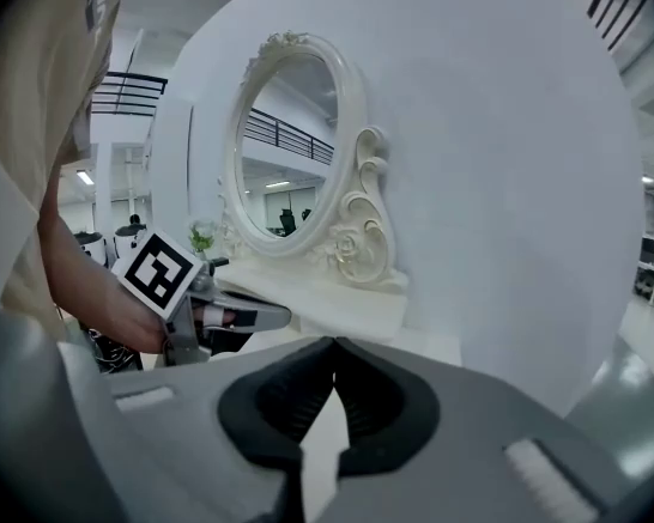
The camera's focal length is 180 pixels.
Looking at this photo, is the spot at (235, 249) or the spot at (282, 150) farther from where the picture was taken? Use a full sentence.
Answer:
Comparing how far the spot at (235, 249) and the spot at (282, 150) are from the camera, the farther is the spot at (235, 249).
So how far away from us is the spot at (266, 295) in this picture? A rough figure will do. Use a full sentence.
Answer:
The distance between the lens and the spot at (266, 295) is 40 cm.
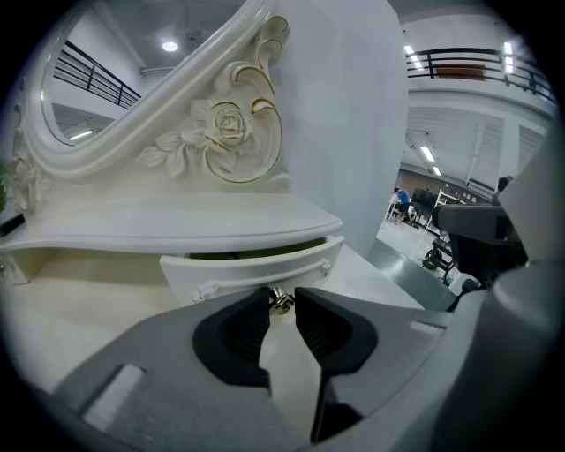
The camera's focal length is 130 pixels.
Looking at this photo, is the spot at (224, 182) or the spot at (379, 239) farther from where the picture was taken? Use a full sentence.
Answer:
Comparing how far the spot at (224, 182) and the spot at (379, 239) are from the camera, the farther is the spot at (379, 239).
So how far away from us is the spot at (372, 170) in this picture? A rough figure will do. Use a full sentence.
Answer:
The distance between the lens and the spot at (372, 170) is 39 cm.
